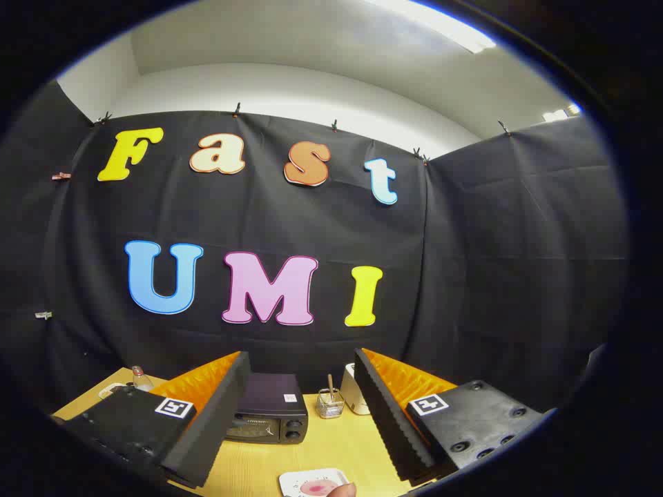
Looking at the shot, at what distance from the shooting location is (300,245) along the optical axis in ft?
2.936

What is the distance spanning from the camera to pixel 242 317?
76.4 cm

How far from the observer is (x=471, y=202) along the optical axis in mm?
1018

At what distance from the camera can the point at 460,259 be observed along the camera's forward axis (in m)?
1.003

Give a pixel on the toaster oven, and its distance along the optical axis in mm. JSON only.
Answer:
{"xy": [267, 408], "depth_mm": 378}

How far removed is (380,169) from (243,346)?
1162 millimetres

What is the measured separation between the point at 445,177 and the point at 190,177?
1346 millimetres

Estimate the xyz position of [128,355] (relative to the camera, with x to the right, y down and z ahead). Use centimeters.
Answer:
(-81.9, 50.3, 53.5)

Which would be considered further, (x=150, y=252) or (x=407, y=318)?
(x=407, y=318)

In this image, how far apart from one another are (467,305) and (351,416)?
743mm

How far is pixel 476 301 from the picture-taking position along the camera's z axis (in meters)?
0.869

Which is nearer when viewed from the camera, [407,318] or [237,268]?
[237,268]

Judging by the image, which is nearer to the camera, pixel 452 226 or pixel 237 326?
pixel 237 326

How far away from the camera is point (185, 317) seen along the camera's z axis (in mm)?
681

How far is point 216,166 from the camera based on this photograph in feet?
2.669

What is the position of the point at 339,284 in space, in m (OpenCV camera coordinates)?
(0.035, 0.169, 0.931)

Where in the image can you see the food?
[318,487]

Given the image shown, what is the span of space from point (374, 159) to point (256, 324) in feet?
3.549

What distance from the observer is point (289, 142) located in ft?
3.140
